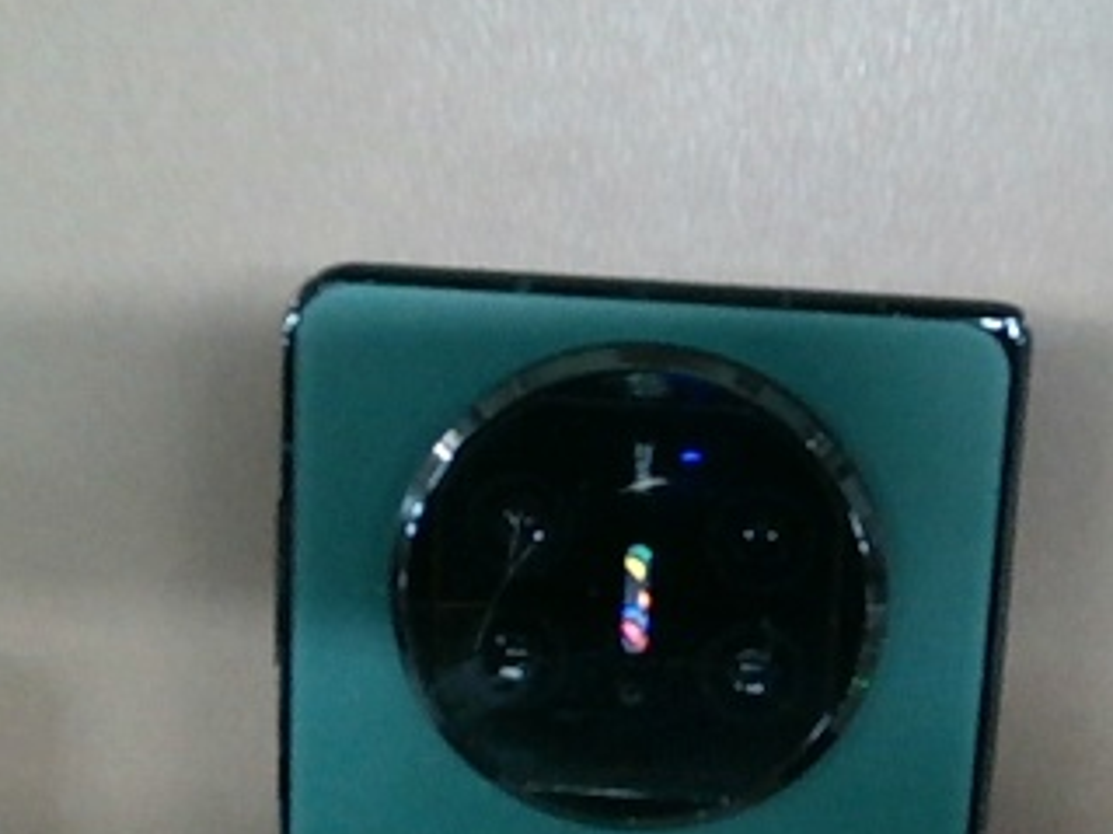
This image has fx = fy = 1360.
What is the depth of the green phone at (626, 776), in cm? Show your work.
Actual span: about 6.8 cm
Edges: (285, 764), (982, 789)
Apparent span = sqrt((982 - 285)^2 + (789 - 764)^2) = 697 px
Distance from the camera = focal length * actual span / apparent span = 1360 * 6.8 / 697 = 13.3 cm
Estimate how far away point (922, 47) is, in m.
0.132
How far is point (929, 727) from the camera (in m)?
0.130
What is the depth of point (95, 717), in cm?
14.5
